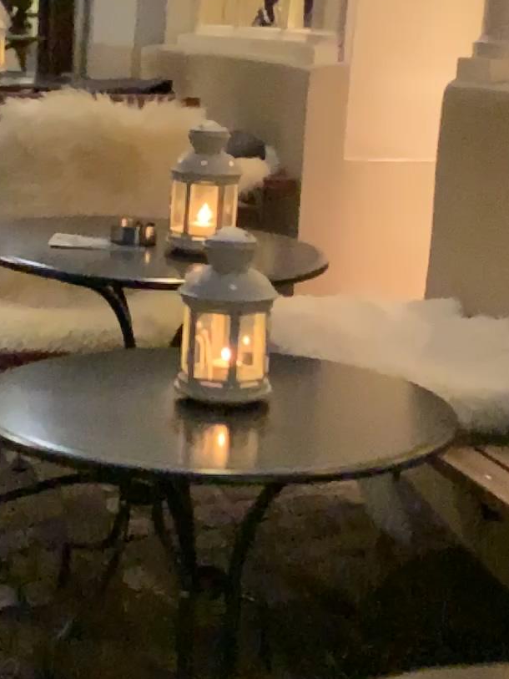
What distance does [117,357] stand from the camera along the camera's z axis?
6.26 ft

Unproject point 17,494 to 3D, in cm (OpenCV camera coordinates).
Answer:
(-50, 33, 280)

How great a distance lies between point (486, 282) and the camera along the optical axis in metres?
2.71

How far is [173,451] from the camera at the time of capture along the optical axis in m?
1.41

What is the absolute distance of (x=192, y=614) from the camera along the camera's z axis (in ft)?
7.22

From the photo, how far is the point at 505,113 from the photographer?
2.60 m

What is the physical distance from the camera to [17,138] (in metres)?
2.77

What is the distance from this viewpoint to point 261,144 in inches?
155

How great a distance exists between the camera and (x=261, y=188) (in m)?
3.77

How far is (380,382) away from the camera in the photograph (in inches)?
62.6
